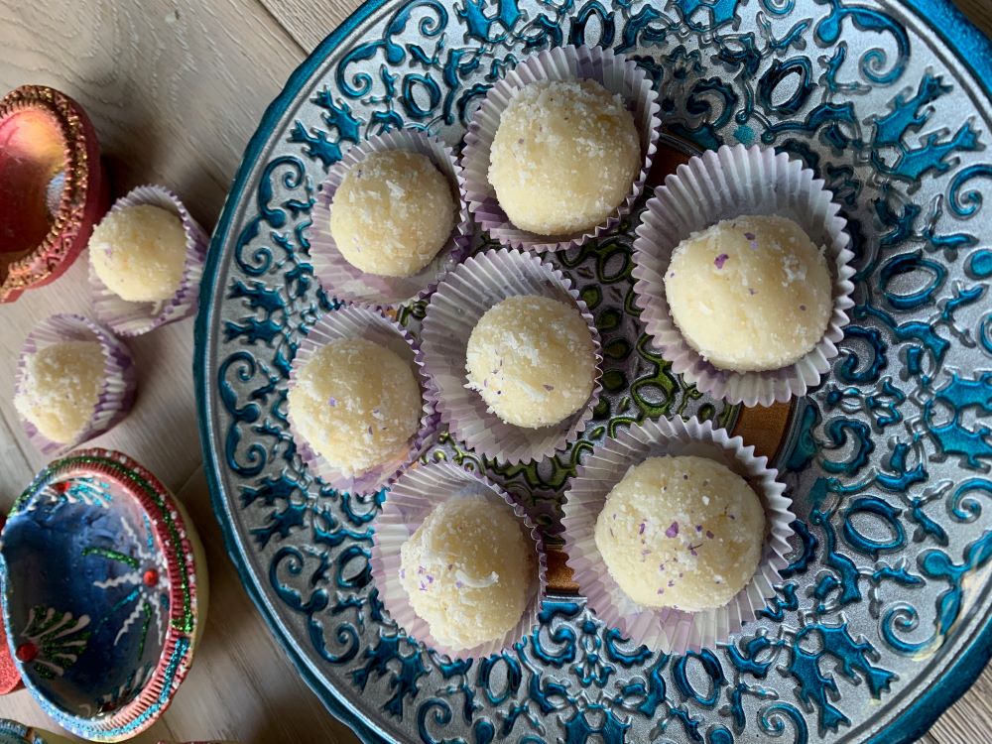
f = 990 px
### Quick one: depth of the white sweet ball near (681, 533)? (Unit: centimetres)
18.7

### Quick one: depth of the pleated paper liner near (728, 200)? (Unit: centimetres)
20.7

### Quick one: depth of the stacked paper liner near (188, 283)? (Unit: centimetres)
24.9

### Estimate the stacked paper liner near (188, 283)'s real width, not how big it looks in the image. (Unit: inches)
1.4

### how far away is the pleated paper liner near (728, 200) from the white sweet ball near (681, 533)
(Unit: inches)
2.8

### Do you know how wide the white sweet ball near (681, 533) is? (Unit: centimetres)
3.2

